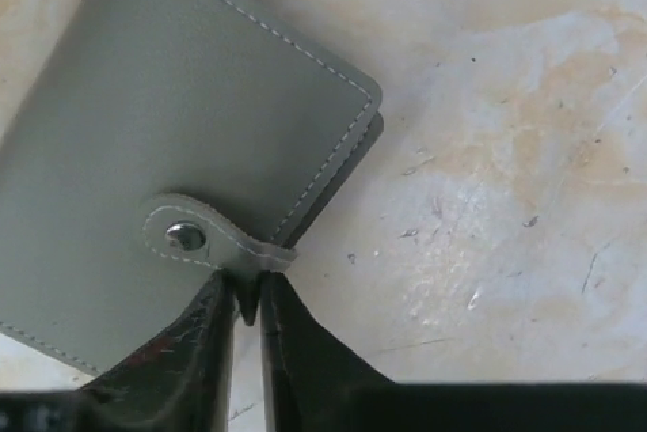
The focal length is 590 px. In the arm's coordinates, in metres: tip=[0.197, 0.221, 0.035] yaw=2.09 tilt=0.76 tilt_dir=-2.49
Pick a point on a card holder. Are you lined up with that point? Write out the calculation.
Card holder: pixel (139, 143)
Spot straight below the gripper: (256, 269)
Gap right in the picture ≈ -0.033 m
Gap up in the picture ≈ 0.035 m
Picture right, in the arm's axes = (cos(yaw), sin(yaw)) = (cos(2.09), sin(2.09)) = (-0.496, 0.868)
Picture up, in the arm's axes = (-sin(yaw), cos(yaw)) = (-0.868, -0.496)
Move = gap right × picture right + gap up × picture up = -0.033 × (-0.496, 0.868) + 0.035 × (-0.868, -0.496) = (-0.014, -0.046) m
Goal = tip + move = (0.197, 0.221) + (-0.014, -0.046) = (0.183, 0.175) m
Distance to move = √((-0.014)² + (-0.046)²) = 0.048 m
Lined up (within 0.02 m)? 0.048 ≥ 0.02, so no
